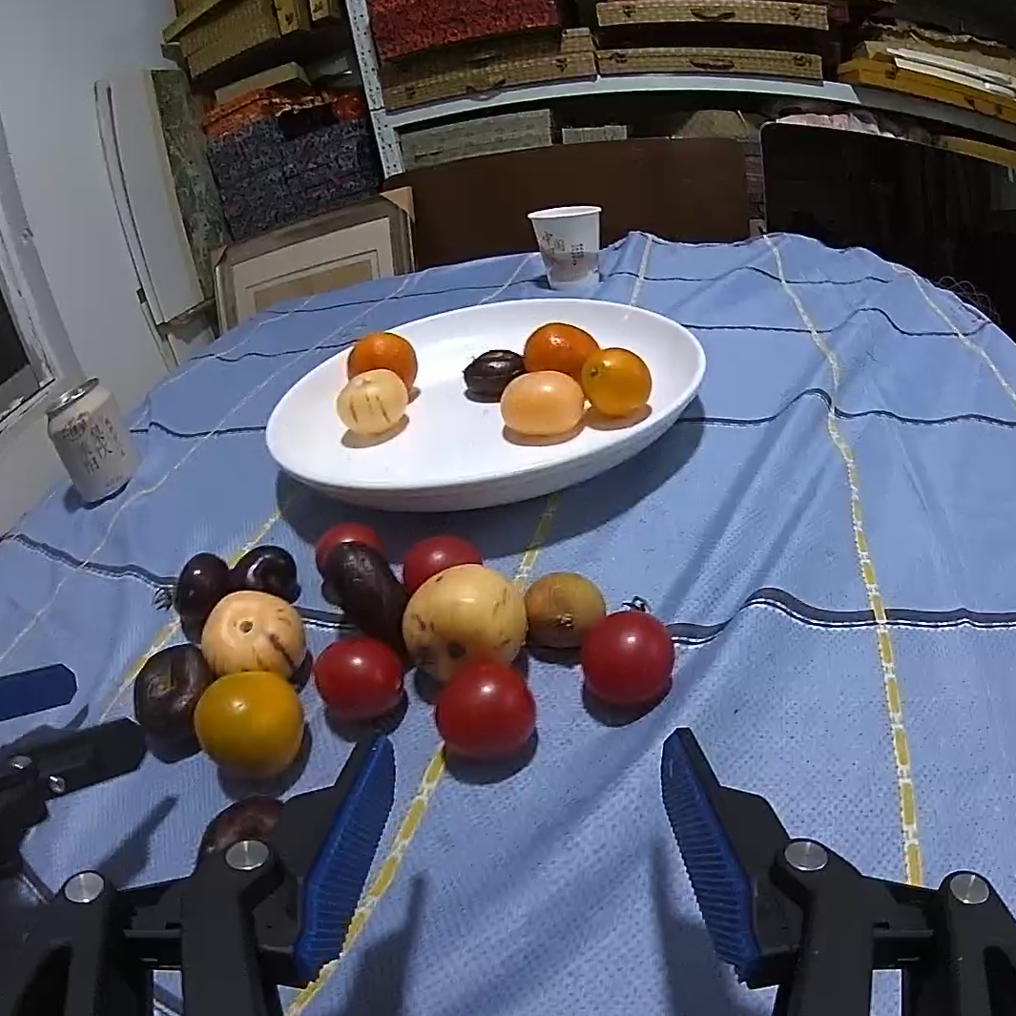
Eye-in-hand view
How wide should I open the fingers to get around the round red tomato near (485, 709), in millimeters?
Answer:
30
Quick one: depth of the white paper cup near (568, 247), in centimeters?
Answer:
51.1
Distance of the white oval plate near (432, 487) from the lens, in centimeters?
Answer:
23.3
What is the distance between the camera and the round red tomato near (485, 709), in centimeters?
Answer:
16.5
